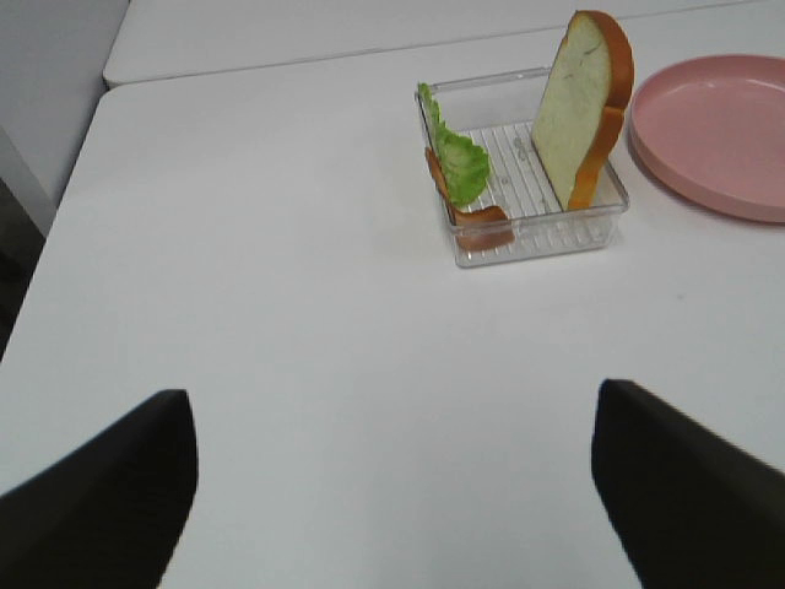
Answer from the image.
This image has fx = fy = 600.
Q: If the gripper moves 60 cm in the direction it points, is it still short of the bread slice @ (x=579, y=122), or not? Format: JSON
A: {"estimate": false}
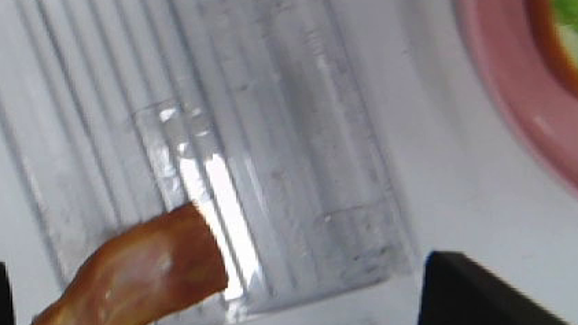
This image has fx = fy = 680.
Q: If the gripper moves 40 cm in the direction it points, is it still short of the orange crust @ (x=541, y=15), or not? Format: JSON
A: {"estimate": false}
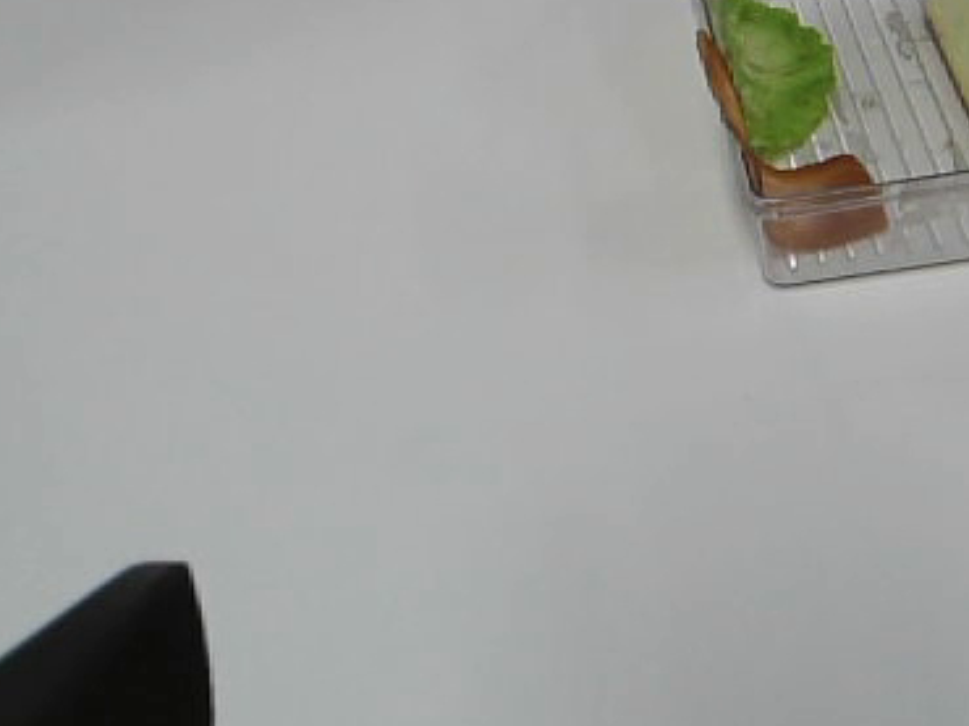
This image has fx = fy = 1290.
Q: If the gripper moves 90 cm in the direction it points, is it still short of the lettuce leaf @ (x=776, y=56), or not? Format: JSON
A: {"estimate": false}
